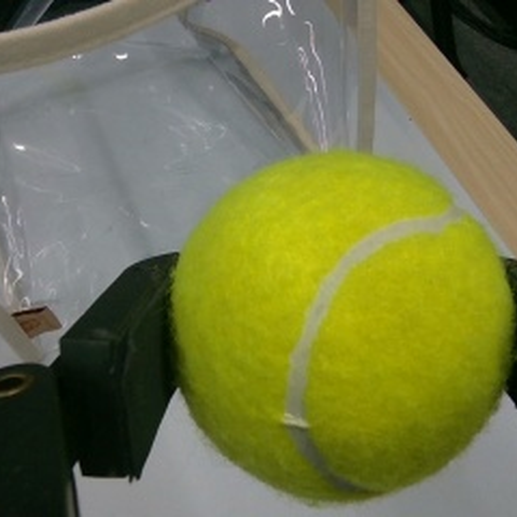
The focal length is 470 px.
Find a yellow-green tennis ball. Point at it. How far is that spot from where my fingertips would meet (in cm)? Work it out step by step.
Where the fingertips would meet: at (329, 285), depth ≈ 11.2 cm
Yellow-green tennis ball: at (345, 309), depth ≈ 7.0 cm
Forward = object depth - fingertip depth = 7.0 - 11.2 = -4.2 cm
Right of the fingertips ≈ -0.1 cm
Down from the fingertips ≈ 0.1 cm
Total distance = sqrt(forward^2 + right^2 + down^2) = sqrt((-4.2)^2 + (-0.1)^2 + 0.1^2) = 4.2 cm
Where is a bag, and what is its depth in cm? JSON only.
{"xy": [46, 141], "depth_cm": 36.7}
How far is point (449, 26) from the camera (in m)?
1.35
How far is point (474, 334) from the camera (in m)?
0.08
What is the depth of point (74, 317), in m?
0.31
